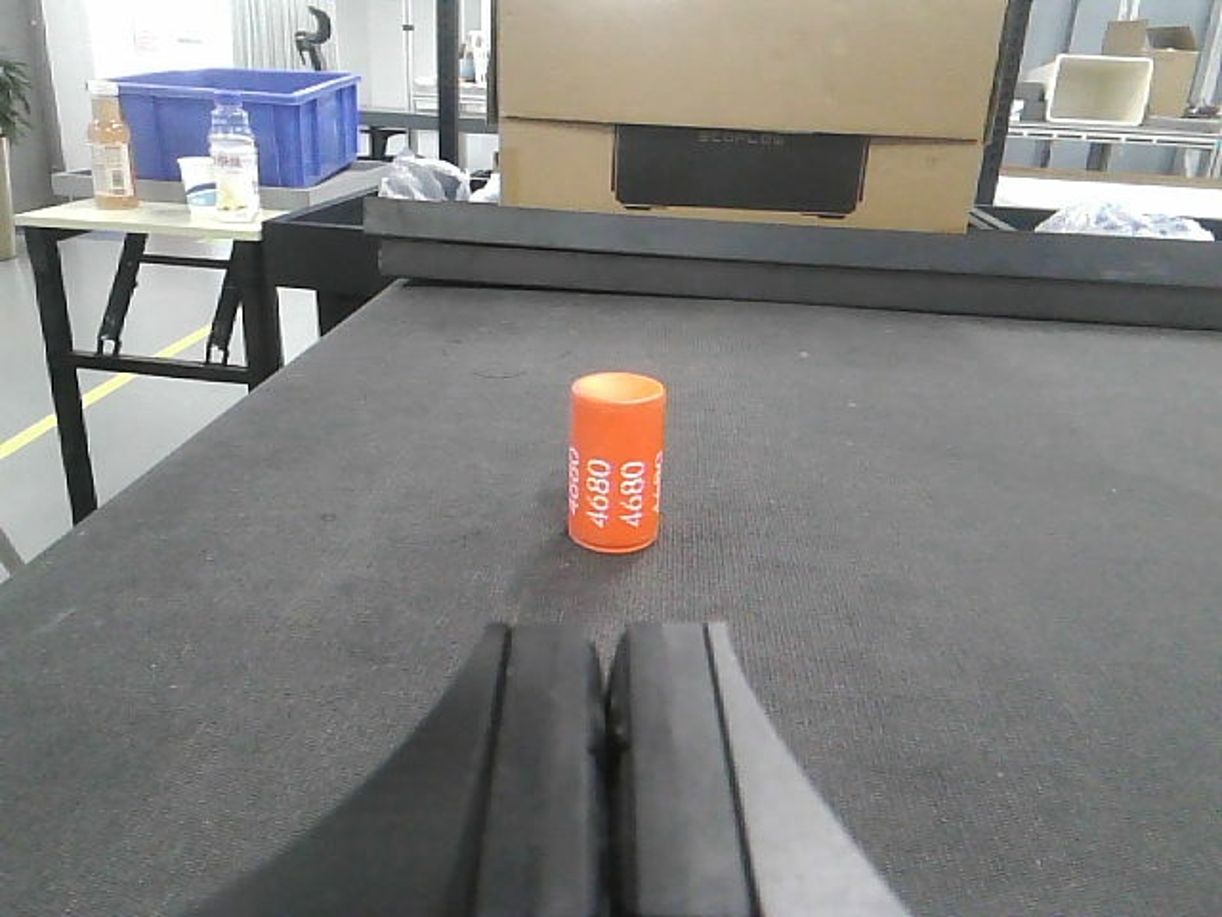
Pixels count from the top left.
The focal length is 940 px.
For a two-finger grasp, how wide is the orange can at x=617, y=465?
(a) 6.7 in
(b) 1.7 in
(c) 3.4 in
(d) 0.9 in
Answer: (b) 1.7 in
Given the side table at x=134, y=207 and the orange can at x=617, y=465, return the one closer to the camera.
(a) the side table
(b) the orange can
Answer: (b) the orange can
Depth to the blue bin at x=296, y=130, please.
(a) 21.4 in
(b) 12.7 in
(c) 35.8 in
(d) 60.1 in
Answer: (d) 60.1 in
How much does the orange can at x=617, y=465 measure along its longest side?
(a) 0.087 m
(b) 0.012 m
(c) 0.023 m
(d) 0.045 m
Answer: (a) 0.087 m
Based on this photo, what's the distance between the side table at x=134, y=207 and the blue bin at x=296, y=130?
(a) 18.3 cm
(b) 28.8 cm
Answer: (b) 28.8 cm
